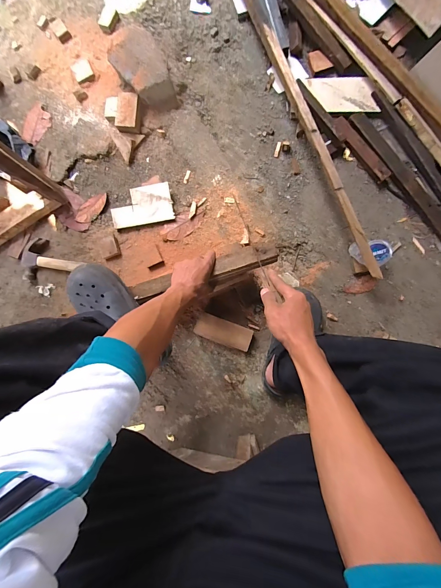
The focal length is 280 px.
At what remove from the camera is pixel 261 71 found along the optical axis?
78.4 centimetres

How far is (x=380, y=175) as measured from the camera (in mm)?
709

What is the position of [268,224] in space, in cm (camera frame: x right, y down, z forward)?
(13.3, -19.0, 76.1)

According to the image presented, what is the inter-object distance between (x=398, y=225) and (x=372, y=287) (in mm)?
177

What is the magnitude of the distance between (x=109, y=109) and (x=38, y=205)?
1.136ft

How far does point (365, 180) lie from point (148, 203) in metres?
0.594

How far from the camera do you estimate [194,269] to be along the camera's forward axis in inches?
22.54

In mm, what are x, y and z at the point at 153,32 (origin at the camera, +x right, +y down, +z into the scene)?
(-206, -807, 853)

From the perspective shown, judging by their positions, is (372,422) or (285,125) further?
(285,125)

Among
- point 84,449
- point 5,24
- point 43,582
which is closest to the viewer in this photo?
point 43,582

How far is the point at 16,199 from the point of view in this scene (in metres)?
0.838

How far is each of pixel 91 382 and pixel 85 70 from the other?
98.9 cm

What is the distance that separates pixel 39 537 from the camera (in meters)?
0.159

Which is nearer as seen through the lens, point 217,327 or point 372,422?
point 372,422

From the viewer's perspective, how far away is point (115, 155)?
84.0 cm

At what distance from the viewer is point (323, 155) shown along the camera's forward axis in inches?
26.67

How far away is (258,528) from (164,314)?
0.919ft

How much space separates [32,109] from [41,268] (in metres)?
0.503

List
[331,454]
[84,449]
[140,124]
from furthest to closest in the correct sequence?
1. [140,124]
2. [331,454]
3. [84,449]

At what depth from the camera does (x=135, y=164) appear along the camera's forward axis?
83.6 cm

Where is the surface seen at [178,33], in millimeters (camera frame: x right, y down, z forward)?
(-128, -792, 841)

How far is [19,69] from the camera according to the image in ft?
2.845

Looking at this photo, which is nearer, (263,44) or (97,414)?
(97,414)
